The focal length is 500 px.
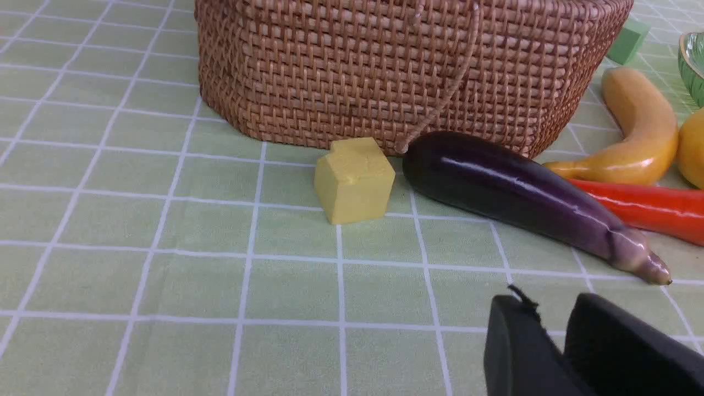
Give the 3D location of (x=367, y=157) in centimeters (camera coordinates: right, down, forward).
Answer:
(0.6, -2.6, 27.1)

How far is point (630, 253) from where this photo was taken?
27.5 cm

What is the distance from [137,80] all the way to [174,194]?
12.0 cm

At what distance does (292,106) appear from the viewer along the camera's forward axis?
287 millimetres

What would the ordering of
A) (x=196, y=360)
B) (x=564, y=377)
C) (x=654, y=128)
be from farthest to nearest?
(x=654, y=128)
(x=196, y=360)
(x=564, y=377)

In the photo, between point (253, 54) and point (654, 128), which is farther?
point (654, 128)

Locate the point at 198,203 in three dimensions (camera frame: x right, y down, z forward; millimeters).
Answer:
(-86, 0, 272)

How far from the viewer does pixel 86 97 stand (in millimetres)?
321

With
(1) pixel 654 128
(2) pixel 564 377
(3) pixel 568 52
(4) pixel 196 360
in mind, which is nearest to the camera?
(2) pixel 564 377

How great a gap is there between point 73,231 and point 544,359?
230mm

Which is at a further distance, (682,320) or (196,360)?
(682,320)

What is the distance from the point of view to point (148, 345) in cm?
20.7

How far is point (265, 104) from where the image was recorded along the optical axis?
0.288 meters

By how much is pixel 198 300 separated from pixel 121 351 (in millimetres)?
38

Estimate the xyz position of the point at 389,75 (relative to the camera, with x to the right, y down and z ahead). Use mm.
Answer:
(19, -71, 274)

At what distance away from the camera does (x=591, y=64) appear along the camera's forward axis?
299 mm

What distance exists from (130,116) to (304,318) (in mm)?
180

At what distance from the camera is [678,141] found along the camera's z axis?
35.1 centimetres

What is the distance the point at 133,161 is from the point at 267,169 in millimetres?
76

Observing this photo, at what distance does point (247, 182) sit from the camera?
292mm

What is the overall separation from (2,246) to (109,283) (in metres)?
0.053

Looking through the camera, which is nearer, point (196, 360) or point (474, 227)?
point (196, 360)

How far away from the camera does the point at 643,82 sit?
41.2 cm
